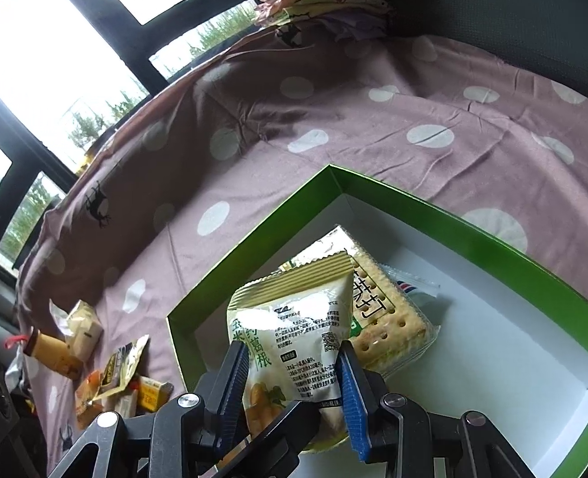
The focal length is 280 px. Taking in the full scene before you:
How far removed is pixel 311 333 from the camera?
0.111 meters

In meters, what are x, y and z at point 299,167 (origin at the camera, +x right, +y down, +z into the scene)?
(0.008, -0.106, 0.405)

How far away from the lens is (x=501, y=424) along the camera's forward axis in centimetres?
10.9

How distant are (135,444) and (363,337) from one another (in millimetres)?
120

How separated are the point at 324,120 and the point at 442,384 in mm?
446

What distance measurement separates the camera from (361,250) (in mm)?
181

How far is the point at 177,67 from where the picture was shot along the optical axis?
1.037 m

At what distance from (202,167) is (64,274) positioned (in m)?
0.446

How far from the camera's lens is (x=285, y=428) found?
8.5cm

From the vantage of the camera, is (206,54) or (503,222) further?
(206,54)

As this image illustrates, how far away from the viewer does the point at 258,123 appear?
508 millimetres

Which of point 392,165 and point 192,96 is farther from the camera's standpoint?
point 192,96

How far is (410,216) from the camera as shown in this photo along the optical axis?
19.0cm

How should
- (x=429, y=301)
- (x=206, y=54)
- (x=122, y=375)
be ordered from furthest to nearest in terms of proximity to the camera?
(x=206, y=54) → (x=122, y=375) → (x=429, y=301)

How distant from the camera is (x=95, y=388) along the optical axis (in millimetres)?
318

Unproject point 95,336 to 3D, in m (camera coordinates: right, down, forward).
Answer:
(-0.387, 0.176, 0.416)

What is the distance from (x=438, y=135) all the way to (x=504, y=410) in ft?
1.096
